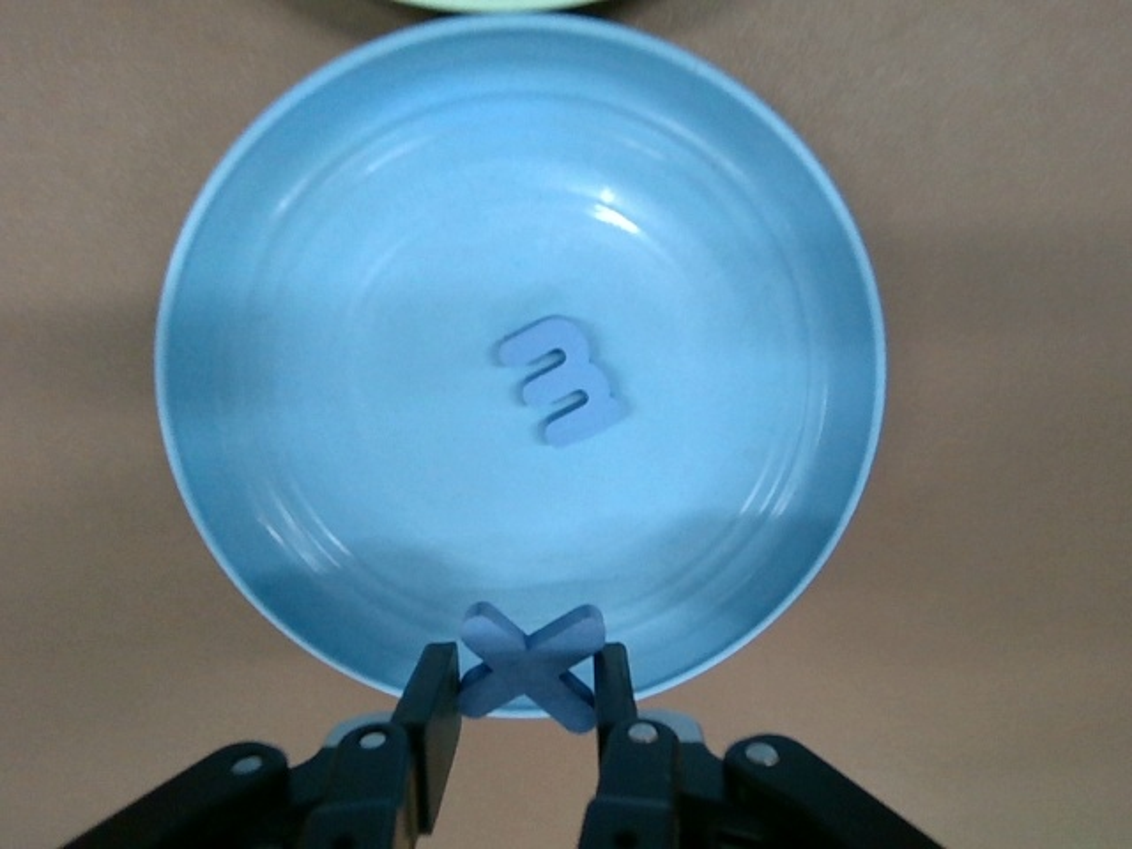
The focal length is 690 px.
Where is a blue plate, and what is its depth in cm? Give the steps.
Position in the image: (248, 264)
Edge pixels: (156, 353), (885, 358)
Size in the image = sqrt((885 - 156)^2 + (358 - 353)^2) = 729 px
Physical size ≈ 19.7 cm
Depth = focal length * physical size / size in the image = 690 * 19.7 / 729 = 18.6 cm
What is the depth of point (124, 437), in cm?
21.4
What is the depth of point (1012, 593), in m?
0.246
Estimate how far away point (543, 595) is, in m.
0.229
